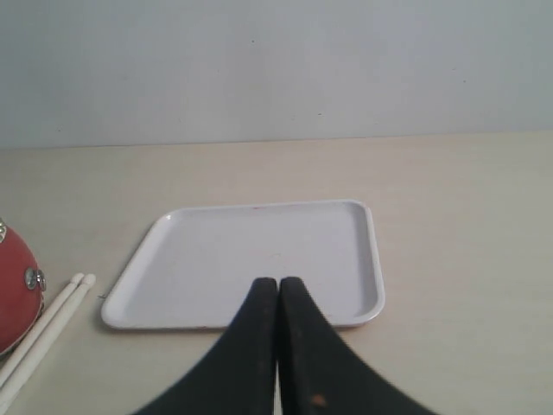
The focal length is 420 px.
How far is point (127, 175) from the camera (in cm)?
68.0
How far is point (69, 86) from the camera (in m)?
0.76
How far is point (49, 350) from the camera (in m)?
0.38
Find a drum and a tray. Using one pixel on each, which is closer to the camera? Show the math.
Drum: pixel (22, 278), depth ≈ 39.6 cm
Tray: pixel (187, 278), depth ≈ 43.7 cm
Comparison: 39.6 < 43.7
Closer to the camera: drum
